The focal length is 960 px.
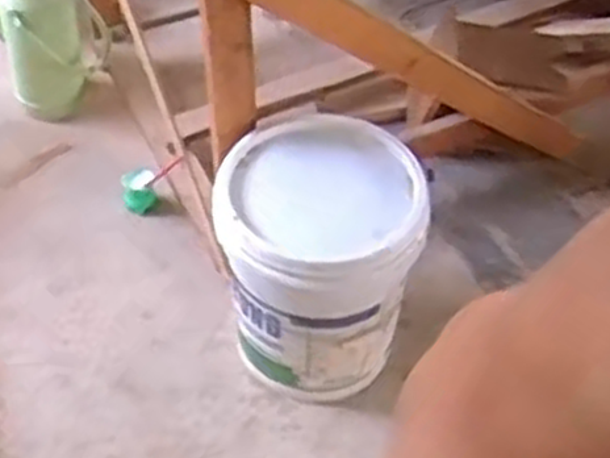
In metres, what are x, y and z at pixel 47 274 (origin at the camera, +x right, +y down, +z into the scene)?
(-0.468, 0.083, 1.737)

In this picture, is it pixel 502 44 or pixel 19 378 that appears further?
pixel 502 44

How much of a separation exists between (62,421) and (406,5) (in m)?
1.34

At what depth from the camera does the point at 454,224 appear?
1.76 metres

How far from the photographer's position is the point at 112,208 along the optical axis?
1832 mm

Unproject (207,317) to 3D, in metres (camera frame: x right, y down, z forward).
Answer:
(-0.170, 0.154, 1.664)

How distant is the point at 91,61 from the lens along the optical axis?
2.00 metres

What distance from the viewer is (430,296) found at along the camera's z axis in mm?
1697

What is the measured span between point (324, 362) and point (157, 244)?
0.45 m

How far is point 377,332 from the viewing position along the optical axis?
1.46 meters

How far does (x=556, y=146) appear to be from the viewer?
1899mm

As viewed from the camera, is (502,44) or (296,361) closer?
(296,361)

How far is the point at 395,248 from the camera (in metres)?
1.33

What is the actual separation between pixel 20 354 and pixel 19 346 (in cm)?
1.7

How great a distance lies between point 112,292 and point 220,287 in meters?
0.19

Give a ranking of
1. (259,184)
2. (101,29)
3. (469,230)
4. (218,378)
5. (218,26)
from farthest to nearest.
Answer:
(101,29)
(469,230)
(218,378)
(259,184)
(218,26)

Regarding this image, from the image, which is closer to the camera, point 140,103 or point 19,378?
point 19,378

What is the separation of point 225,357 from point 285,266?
383 millimetres

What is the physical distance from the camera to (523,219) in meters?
1.89

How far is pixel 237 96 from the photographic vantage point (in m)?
1.41

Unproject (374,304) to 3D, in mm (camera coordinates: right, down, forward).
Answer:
(100, 109, 1396)

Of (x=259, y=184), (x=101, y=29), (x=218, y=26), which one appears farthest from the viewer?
(x=101, y=29)

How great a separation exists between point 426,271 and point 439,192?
18.5 centimetres
